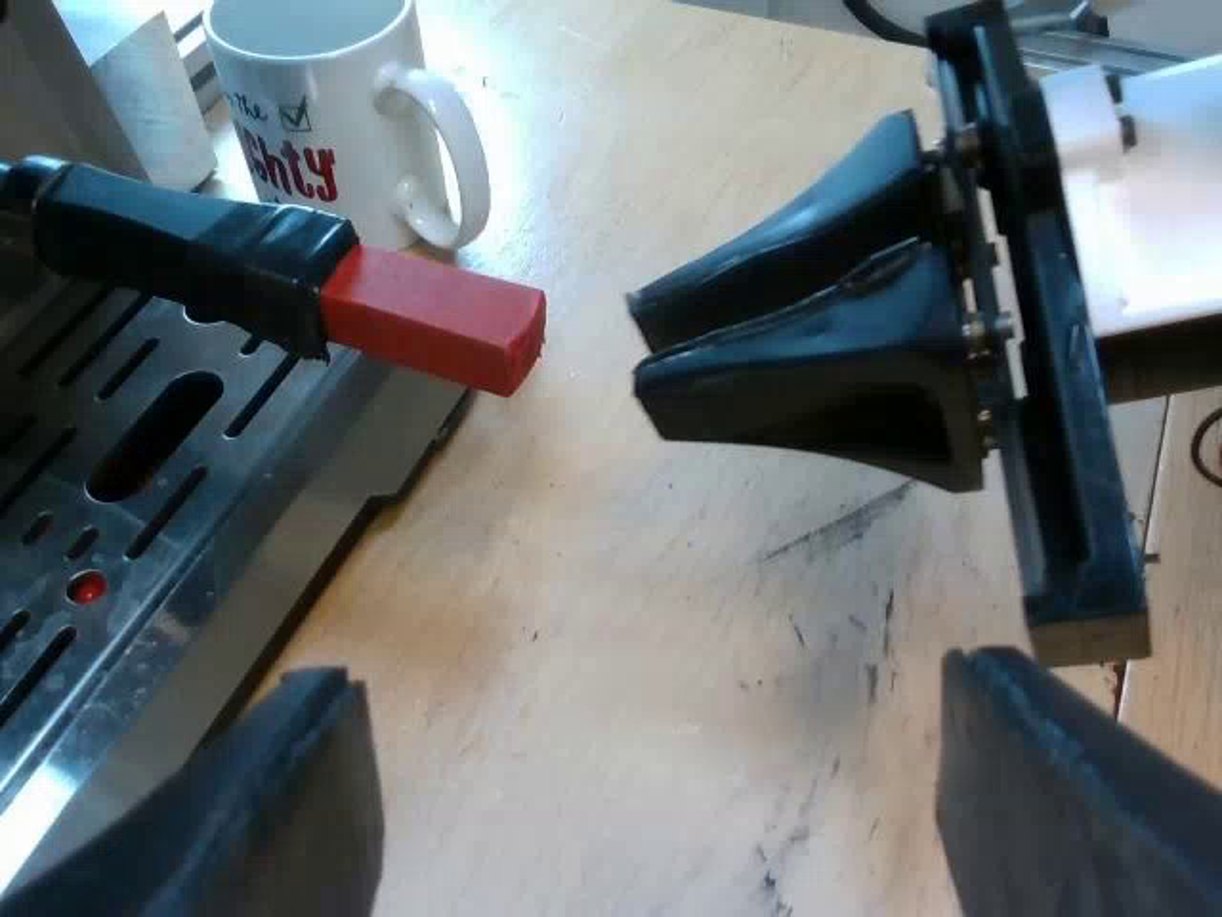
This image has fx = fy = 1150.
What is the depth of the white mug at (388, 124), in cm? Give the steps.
Real size ≈ 9.7 cm
Opposite edges: (235, 124), (472, 124)
Size in pixels = 472 − 235 = 237 px
Depth = focal length × real size ÷ size in pixels = 1150 × 9.7 ÷ 237 = 47.1 cm
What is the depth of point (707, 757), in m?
0.347
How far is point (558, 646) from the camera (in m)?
0.372
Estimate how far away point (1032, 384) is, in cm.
20.8
